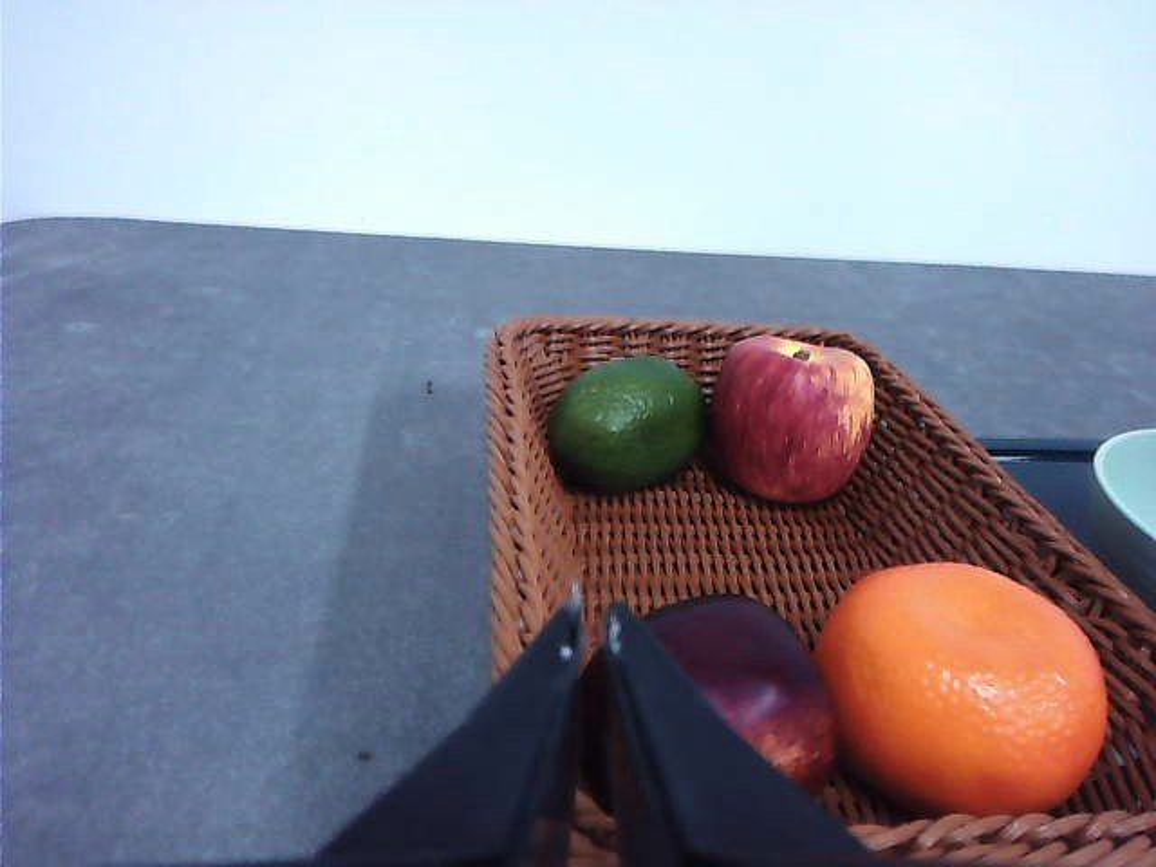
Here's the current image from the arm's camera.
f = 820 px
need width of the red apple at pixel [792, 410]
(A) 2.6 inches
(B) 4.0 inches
A

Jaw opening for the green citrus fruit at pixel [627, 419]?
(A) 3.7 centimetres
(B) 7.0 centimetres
B

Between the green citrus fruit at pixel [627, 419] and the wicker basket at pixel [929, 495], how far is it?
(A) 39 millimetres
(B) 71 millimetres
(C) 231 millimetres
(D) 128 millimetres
D

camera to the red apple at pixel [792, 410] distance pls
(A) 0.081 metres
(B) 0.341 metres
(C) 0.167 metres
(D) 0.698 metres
B

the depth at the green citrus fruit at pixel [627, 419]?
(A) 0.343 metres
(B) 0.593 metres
A

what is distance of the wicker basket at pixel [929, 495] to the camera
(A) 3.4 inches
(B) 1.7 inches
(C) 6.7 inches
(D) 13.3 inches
D

